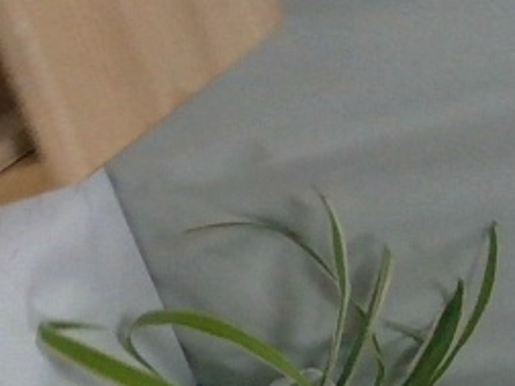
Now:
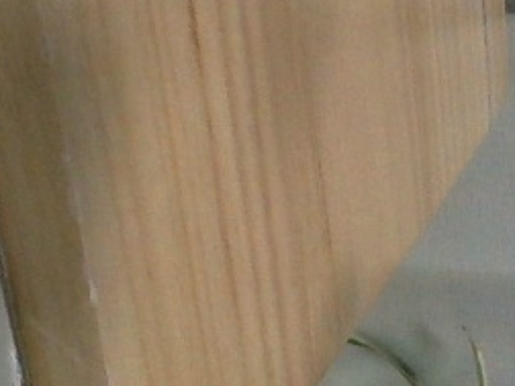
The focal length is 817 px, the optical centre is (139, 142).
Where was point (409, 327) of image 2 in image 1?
[286, 205]
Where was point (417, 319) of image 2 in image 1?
[289, 197]
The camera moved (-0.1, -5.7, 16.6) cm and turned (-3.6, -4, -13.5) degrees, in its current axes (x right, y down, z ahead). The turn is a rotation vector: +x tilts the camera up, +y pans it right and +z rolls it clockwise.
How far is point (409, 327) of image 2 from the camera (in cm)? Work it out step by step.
In image 1: (286, 205)
Lens distortion: small
Without the rotation = (286, 205) rotated by (3.6, 4, 13.5) degrees = (331, 194)
Shift in y = 194 − 327 = -133 px
Pixels from centre = 194 − 142 = 52 px
Depth = (focal length × move down − pixels from centre × move ahead) / shift = (817 × (-5.7) − 52 × 16.6) / (-133) = (-4656.9 − 863.2) / (-133) = -5520.1 / (-133) = 41.5 cm
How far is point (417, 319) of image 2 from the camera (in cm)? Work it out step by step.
In image 1: (289, 197)
Lens distortion: small
Without the rotation = (289, 197) rotated by (3.6, 4, 13.5) degrees = (336, 187)
Shift in y = 187 − 319 = -132 px
Pixels from centre = 187 − 142 = 45 px
Depth = (focal length × move down − pixels from centre × move ahead) / shift = (817 × (-5.7) − 45 × 16.6) / (-132) = (-4656.9 − 747) / (-132) = -5403.9 / (-132) = 40.9 cm
